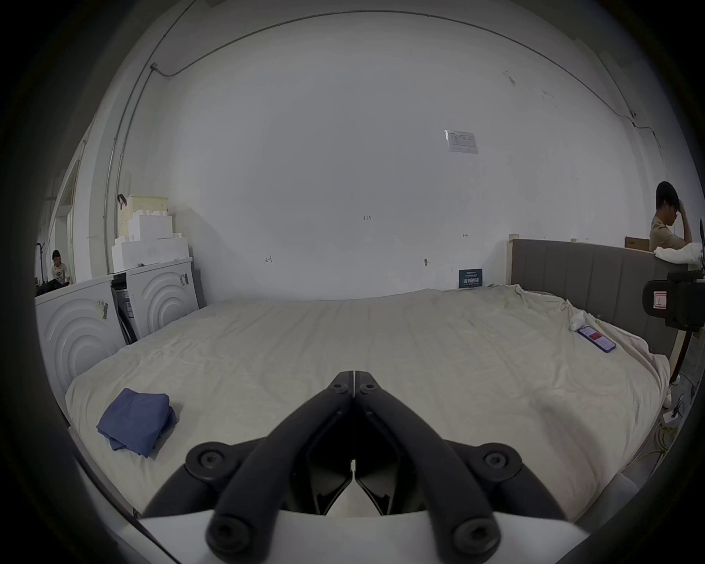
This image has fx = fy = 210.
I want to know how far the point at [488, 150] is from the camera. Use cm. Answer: 102.3
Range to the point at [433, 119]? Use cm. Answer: 101.3
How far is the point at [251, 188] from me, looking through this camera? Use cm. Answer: 117.7
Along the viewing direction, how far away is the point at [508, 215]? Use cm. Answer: 110.2
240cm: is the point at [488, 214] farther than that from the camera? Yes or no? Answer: no
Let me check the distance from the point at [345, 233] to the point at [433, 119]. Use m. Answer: 0.975
